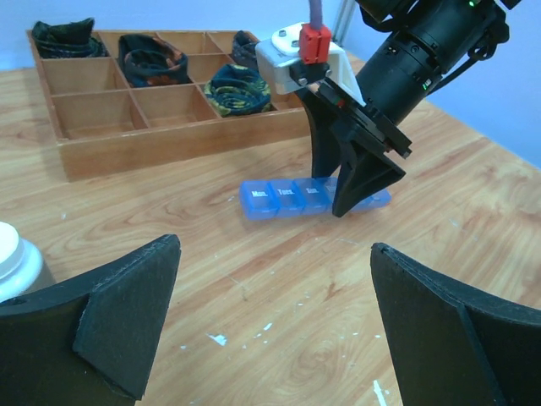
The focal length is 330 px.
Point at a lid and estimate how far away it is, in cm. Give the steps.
Pixel: (12, 245)
Endpoints: (12, 226), (12, 271)
Apparent size = 271 - 226 = 45 px
Physical size ≈ 2.7 cm
Depth = focal length * physical size / apparent size = 330 * 2.7 / 45 = 19.8 cm
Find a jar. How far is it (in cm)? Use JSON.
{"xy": [25, 274], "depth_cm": 19.9}
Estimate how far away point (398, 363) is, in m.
0.11
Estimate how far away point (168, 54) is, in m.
0.44
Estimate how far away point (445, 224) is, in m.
0.42
